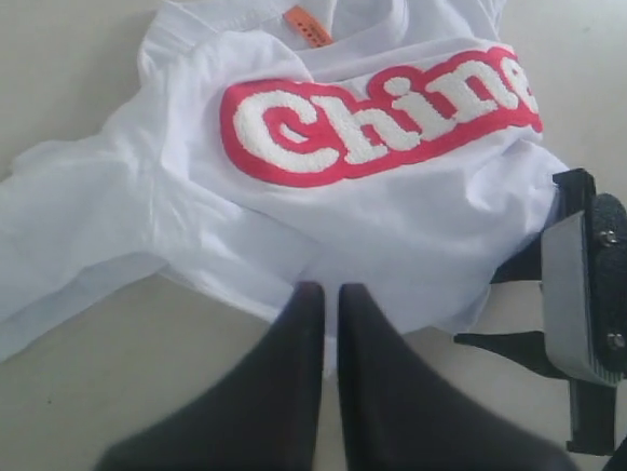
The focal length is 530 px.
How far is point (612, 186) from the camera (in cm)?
47.1
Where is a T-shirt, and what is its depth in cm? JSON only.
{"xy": [378, 221], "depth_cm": 28.3}
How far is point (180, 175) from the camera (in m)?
0.263
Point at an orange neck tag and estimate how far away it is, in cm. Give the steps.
Pixel: (308, 25)
Opposite edges: (289, 9), (325, 45)
Size in pixels = √((325 − 289)² + (45 − 9)²) = 51 px
Actual size ≈ 3.4 cm
Distance from the camera = focal length × actual size / size in pixels = 530 × 3.4 / 51 = 35.3 cm
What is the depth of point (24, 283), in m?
0.283
